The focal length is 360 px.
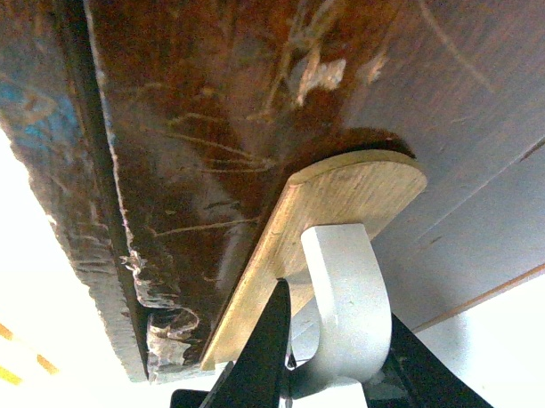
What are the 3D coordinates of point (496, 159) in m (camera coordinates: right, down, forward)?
(0.047, -0.009, 0.073)

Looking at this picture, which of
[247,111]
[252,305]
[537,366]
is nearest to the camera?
[247,111]

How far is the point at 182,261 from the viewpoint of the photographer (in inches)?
3.34

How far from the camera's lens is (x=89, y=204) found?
0.07 m

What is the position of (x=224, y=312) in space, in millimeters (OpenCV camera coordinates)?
(-17, 38, 124)

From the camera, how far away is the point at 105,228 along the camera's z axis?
0.236 ft

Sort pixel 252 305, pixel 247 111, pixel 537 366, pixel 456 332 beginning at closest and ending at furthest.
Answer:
1. pixel 247 111
2. pixel 252 305
3. pixel 537 366
4. pixel 456 332

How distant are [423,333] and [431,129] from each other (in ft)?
0.78

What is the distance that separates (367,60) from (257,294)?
0.241 ft

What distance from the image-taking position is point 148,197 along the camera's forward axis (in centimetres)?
6.4

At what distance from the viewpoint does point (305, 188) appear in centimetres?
6.1

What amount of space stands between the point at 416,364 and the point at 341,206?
0.03 m

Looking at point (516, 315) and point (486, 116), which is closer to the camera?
point (486, 116)

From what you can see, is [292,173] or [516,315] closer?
[292,173]

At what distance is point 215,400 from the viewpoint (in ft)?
0.20

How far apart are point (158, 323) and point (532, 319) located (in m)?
0.19

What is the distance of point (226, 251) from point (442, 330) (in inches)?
8.49

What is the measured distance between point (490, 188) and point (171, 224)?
0.244 ft

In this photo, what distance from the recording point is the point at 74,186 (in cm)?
6.2

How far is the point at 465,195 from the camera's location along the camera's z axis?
0.08 m

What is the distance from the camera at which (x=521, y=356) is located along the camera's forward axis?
0.19m

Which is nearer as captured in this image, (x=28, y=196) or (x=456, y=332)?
(x=28, y=196)

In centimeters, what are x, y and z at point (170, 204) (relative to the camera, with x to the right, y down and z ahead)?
(-1.9, 0.0, 6.6)
